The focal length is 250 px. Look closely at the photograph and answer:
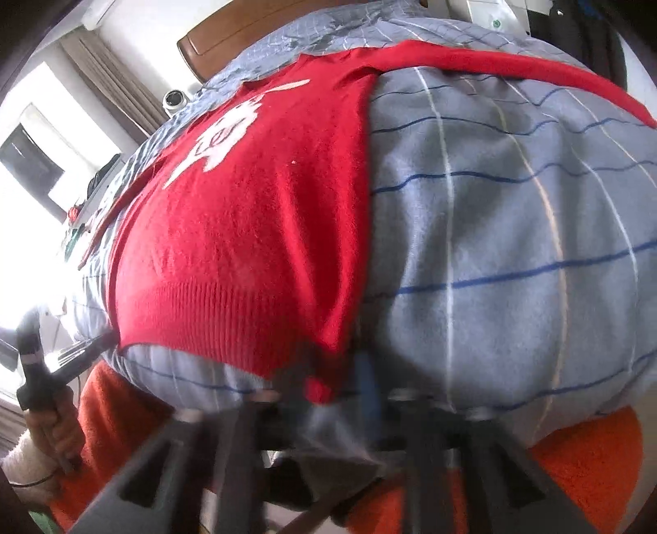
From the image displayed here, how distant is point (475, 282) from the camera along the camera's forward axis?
8.5 cm

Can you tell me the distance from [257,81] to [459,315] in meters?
0.51

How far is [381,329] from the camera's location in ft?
0.33

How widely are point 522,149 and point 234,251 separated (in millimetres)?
171

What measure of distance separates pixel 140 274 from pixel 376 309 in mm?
195

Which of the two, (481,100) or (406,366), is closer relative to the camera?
(406,366)

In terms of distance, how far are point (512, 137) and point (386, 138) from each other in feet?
0.26

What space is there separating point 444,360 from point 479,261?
0.132ft

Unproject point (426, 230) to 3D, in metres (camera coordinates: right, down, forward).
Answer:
(0.039, -0.021, 0.099)

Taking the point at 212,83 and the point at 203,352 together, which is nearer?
the point at 203,352

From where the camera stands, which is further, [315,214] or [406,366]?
[315,214]

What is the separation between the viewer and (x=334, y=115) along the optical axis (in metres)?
0.15

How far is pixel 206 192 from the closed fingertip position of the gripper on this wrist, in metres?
0.15

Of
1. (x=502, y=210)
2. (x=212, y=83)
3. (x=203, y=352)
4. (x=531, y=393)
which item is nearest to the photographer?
(x=531, y=393)

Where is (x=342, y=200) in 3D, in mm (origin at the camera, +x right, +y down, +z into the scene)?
(4, -38, 117)

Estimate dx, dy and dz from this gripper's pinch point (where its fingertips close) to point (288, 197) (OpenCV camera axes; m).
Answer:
(-0.027, -0.081, 0.001)

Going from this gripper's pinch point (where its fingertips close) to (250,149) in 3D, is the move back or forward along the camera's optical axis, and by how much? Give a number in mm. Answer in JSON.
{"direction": "forward", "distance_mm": 42}

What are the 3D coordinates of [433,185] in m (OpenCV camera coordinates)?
(0.045, -0.043, 0.104)

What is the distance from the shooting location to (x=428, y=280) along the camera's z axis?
3.71 inches

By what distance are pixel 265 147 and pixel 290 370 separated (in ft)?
0.51

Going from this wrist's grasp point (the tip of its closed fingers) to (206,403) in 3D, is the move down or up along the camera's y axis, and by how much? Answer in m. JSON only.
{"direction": "down", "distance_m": 0.042}

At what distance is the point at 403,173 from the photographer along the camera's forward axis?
0.11 m

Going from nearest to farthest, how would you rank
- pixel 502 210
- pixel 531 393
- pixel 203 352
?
pixel 531 393, pixel 502 210, pixel 203 352

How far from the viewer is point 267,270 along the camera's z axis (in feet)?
0.38

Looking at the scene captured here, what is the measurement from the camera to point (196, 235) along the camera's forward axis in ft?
0.49

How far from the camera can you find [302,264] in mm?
110

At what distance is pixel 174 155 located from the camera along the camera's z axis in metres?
0.30
